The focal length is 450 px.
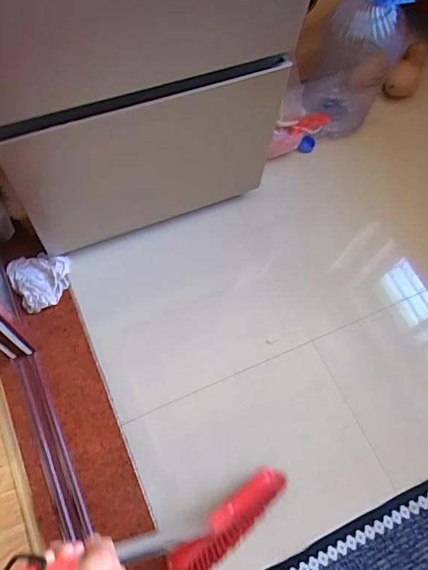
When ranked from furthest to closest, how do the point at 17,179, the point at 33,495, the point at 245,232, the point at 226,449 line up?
the point at 245,232 > the point at 17,179 > the point at 226,449 > the point at 33,495

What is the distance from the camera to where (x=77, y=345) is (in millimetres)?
1091

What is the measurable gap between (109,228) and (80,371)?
518mm

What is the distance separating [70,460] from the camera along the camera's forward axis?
995 millimetres

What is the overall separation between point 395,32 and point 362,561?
4.336 feet

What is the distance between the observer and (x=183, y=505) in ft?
3.386

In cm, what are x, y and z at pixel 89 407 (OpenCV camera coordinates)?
(-29.2, 28.8, 104.4)

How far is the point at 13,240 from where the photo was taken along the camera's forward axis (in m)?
1.153

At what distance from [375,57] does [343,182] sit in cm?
91.3

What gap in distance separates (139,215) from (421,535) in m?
1.110

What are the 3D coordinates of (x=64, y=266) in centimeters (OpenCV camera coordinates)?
(-39.7, -5.0, 117.5)

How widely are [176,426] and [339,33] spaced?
117.4 centimetres

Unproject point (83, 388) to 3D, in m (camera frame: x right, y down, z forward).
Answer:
(-0.310, 0.246, 1.056)

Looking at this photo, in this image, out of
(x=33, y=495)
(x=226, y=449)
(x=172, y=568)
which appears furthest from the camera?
(x=226, y=449)

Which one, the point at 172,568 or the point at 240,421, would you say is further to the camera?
the point at 240,421

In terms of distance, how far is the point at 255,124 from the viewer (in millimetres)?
1136

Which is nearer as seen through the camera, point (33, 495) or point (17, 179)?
point (33, 495)

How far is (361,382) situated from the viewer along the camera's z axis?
1.231 m

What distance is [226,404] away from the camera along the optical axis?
1.118 metres

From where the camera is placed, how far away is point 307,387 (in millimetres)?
1141

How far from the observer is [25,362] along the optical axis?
3.479ft

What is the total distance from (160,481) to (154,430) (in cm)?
11.5

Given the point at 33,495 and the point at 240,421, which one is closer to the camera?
the point at 33,495
